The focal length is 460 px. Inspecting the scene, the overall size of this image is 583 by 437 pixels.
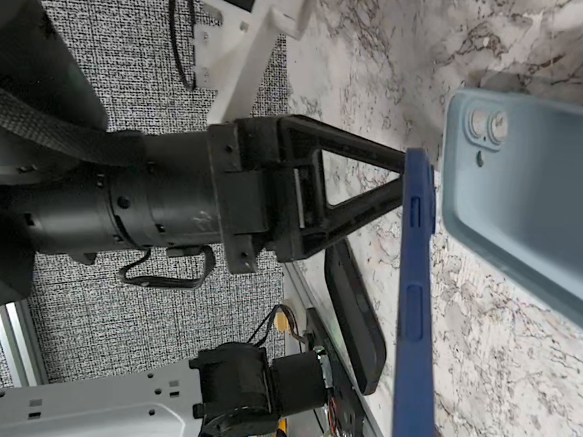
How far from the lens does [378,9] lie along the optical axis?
33.9 cm

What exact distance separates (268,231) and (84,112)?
90mm

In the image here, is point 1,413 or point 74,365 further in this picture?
point 74,365

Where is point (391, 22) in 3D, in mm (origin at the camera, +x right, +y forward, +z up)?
(70, 317, 126)

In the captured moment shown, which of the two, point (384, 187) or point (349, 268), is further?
point (349, 268)

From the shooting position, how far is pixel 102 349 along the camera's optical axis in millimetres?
828

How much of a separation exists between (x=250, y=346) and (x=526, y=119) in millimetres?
412

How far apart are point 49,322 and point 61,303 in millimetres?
34

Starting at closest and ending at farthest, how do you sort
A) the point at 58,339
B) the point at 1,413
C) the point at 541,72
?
the point at 541,72 < the point at 1,413 < the point at 58,339

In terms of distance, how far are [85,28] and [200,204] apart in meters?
0.53

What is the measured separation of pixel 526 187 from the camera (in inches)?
7.31

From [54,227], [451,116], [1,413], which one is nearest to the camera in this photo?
[451,116]

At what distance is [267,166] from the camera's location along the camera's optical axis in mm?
232

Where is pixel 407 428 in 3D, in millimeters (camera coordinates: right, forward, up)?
(20, 75, -34)

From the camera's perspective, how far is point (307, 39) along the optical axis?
547mm

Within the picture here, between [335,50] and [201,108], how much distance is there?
1.102 ft

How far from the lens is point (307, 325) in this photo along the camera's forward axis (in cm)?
61.9

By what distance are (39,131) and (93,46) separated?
0.53m

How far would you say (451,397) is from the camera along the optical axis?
264 millimetres

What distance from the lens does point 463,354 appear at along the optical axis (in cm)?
25.0

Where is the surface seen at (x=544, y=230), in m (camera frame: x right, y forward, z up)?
(0.107, 0.176, -0.004)

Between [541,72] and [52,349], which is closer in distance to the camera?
[541,72]

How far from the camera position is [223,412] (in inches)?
18.94
